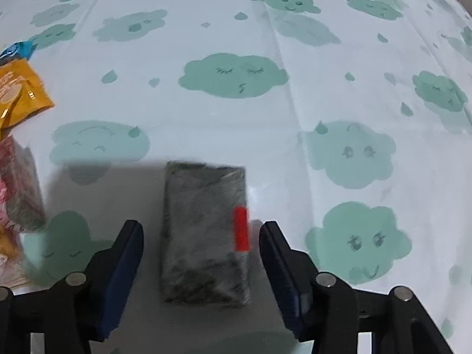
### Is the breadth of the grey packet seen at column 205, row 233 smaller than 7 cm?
yep

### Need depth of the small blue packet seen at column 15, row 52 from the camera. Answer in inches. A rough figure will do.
Estimated at 8 in.

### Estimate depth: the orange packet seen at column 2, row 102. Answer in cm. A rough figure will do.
Estimated at 16 cm.

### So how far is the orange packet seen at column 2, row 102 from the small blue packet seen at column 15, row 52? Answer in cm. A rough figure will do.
I'd say 7 cm.

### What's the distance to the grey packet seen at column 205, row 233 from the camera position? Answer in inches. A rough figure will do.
Roughly 4 in.

